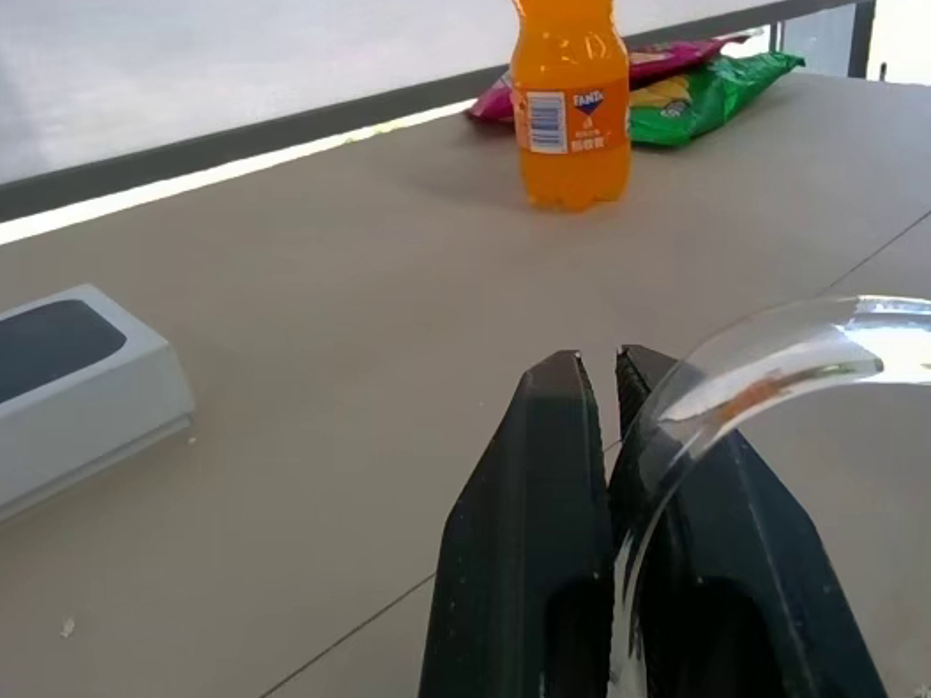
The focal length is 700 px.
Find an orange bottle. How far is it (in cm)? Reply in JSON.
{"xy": [571, 59], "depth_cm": 36.0}
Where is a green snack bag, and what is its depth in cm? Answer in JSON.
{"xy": [693, 103], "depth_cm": 49.7}
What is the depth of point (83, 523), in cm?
20.9
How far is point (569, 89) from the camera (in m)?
0.364
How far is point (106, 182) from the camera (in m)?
0.578
